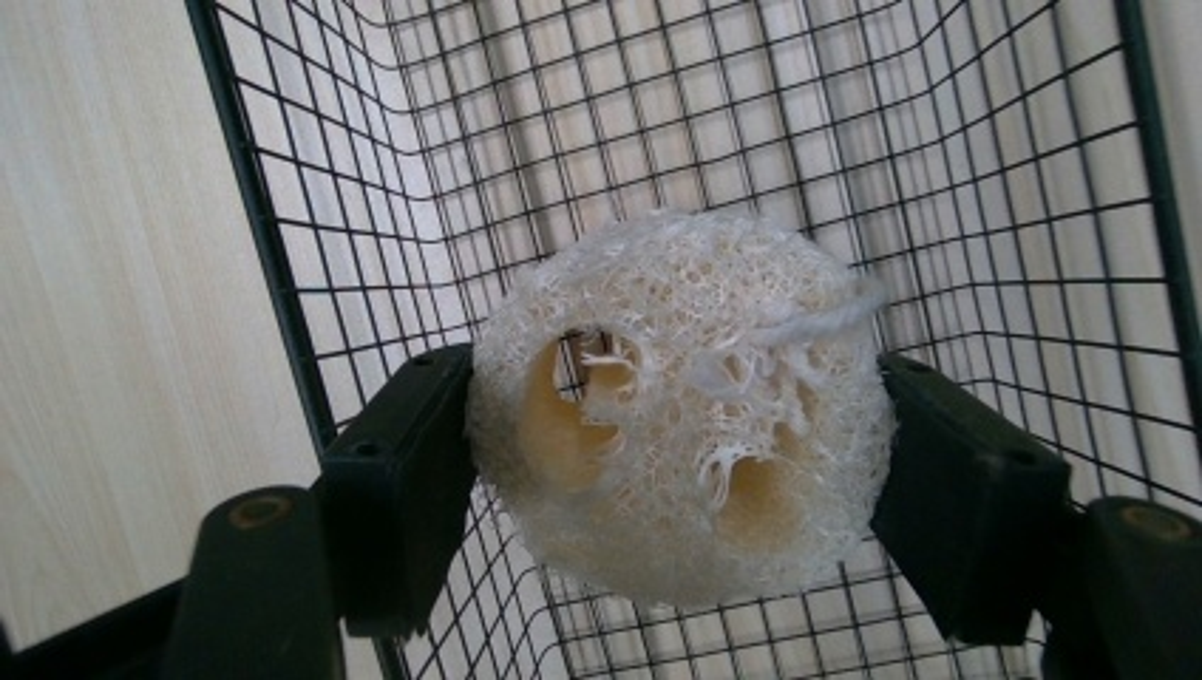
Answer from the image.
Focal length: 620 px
Query: How wide must the gripper open to fit around the pale loofah sponge? Answer in centimeters.
Result: 5.4 cm
Query: Which sits closer to the camera, the pale loofah sponge or the basket, in this frame?
Result: the pale loofah sponge
Query: Can you estimate how far the pale loofah sponge at <687, 474> is from the basket at <452, 131>? Answer in centimeters.
Result: 14.6 cm
